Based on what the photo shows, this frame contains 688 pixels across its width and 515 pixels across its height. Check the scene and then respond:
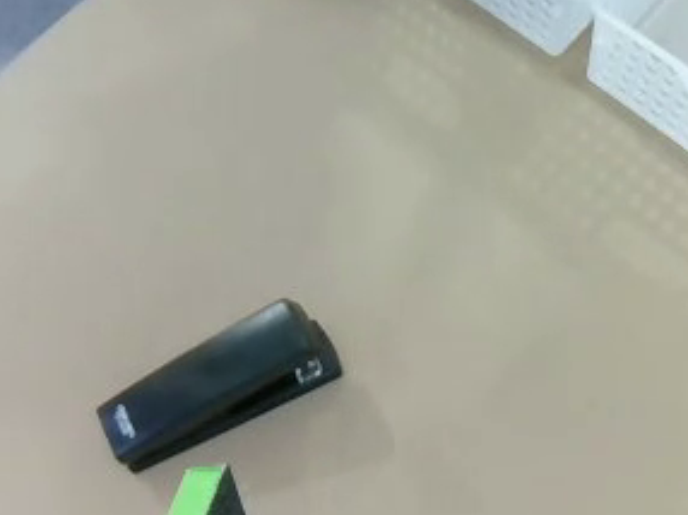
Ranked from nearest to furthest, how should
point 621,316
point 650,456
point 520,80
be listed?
1. point 650,456
2. point 621,316
3. point 520,80

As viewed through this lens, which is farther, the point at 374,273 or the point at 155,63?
the point at 155,63

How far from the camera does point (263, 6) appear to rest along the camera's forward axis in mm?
538

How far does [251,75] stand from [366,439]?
8.95 inches

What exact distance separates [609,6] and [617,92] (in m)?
0.057

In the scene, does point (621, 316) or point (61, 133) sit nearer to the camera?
point (621, 316)

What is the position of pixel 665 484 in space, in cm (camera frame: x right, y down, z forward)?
(16.1, 11.7, 41.5)

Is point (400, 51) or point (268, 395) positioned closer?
point (268, 395)

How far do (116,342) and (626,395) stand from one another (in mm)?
270

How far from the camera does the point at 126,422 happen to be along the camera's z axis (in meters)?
0.404

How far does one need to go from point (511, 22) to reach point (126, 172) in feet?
0.813

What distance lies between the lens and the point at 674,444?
1.387 feet

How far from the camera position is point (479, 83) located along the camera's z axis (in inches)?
20.01

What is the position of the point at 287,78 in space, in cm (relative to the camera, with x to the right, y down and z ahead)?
(-3.5, -10.7, 51.7)

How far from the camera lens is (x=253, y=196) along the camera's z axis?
48.9 cm

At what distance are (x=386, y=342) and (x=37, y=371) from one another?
19.0 centimetres

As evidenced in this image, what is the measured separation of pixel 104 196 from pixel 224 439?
0.521ft

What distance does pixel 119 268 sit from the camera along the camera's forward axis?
18.78 inches

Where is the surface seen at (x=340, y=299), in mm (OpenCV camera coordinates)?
(-2, 22, 463)

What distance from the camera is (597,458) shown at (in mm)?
423

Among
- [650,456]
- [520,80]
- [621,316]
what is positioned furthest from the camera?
[520,80]

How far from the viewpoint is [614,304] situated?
453mm

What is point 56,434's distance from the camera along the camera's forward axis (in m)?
0.443
